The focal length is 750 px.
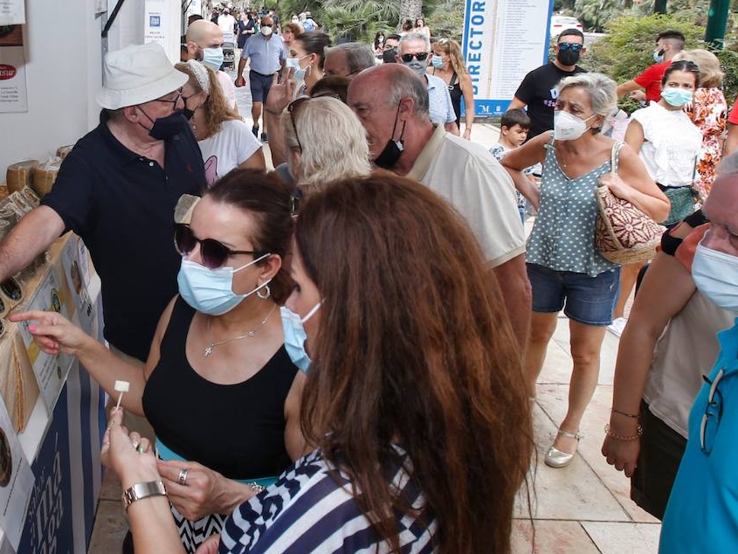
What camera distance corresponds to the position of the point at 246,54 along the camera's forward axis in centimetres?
1358

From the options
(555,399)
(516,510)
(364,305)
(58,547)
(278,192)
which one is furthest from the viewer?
(555,399)

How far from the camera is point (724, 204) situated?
1.71 m

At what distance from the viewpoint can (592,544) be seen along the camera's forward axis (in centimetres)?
374

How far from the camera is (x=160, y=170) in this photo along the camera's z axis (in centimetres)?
308

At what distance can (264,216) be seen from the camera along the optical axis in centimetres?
209

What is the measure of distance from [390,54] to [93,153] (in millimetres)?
8844

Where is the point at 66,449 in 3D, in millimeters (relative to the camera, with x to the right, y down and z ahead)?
(-1211, 689, 3009)

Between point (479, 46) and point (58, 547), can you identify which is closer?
point (58, 547)

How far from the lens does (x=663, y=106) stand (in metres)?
5.77

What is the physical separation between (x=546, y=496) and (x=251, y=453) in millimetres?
2497

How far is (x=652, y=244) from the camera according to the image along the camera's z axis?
3.64m

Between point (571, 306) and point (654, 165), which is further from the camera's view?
point (654, 165)

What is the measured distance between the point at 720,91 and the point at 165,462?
6.06 m

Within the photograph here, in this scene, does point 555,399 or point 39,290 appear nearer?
point 39,290

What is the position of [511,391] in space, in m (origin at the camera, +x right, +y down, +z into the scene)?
(0.26, 0.21, 1.39)

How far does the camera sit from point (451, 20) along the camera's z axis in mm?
29011

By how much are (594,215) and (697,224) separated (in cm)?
137

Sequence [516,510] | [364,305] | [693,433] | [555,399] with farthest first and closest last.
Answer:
[555,399] → [516,510] → [693,433] → [364,305]

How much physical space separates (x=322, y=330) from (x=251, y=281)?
816mm

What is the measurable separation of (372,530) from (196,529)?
114cm

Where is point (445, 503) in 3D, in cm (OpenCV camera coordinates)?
(13, 37, 127)

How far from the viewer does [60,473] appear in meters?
2.86
